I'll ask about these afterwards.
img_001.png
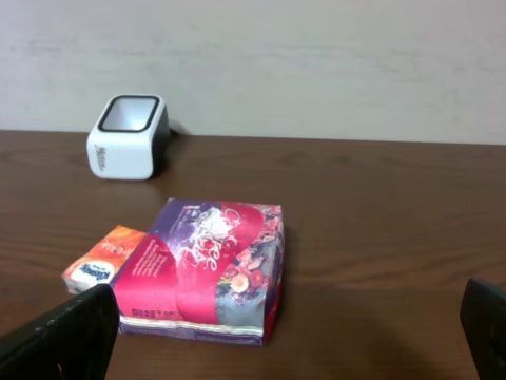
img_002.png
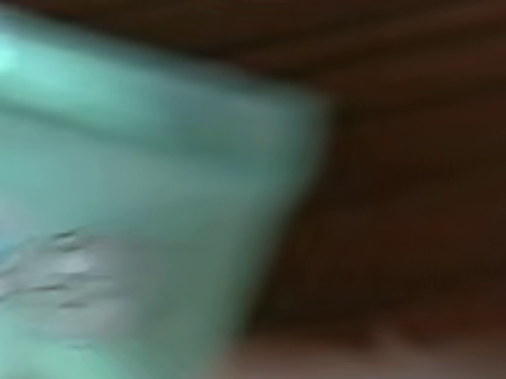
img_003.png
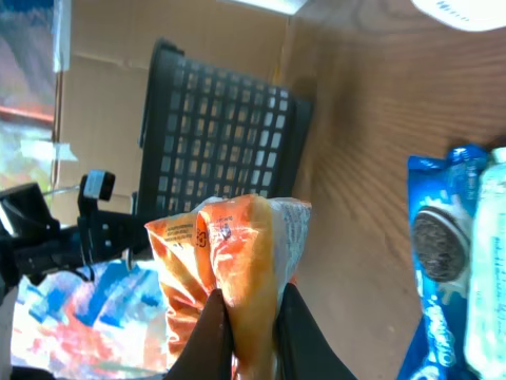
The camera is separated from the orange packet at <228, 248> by 8.8 centimetres.
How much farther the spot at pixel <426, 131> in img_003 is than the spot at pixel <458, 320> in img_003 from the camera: 9.2 centimetres.
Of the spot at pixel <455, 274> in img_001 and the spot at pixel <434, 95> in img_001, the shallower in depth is the spot at pixel <455, 274> in img_001.
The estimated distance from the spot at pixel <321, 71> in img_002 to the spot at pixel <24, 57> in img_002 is 4.2 centimetres.
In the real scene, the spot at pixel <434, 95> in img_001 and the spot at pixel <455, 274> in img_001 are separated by 33.5 centimetres, point to point.
